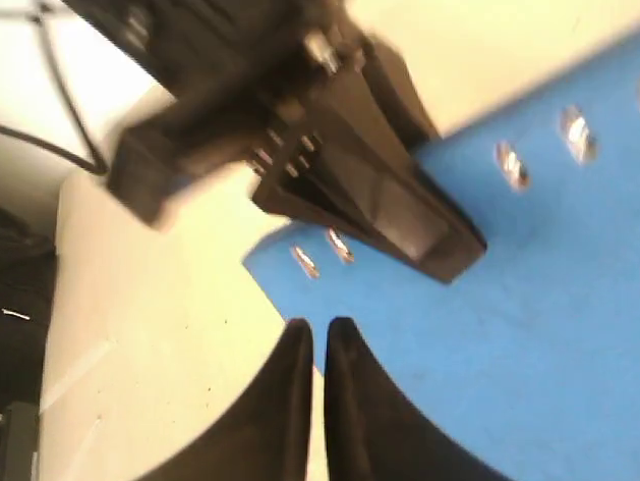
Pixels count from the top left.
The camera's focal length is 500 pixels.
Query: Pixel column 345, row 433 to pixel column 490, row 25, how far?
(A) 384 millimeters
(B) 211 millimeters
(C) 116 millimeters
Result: A
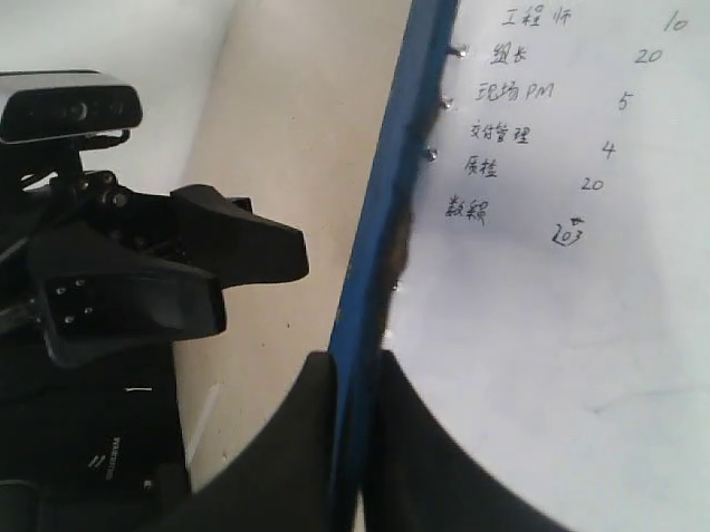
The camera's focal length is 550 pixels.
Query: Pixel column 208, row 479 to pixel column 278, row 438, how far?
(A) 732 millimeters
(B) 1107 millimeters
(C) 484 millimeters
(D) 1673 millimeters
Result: C
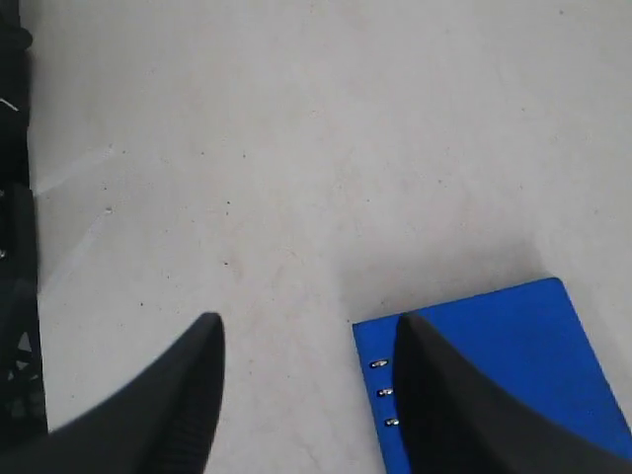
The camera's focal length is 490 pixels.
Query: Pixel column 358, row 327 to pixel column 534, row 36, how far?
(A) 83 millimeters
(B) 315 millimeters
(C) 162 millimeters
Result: B
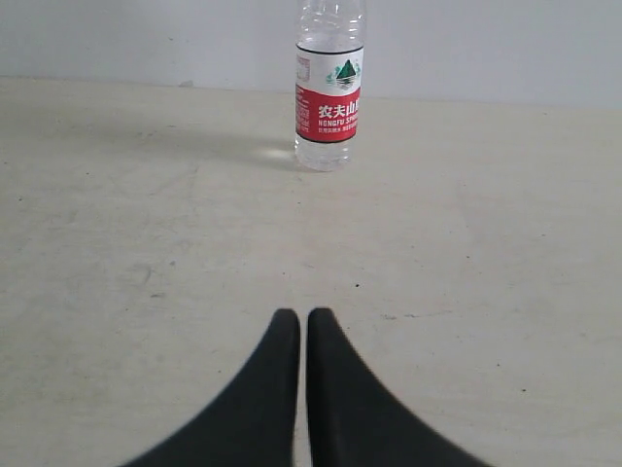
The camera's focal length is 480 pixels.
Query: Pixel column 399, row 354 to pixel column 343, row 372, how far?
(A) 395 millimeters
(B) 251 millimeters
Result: B
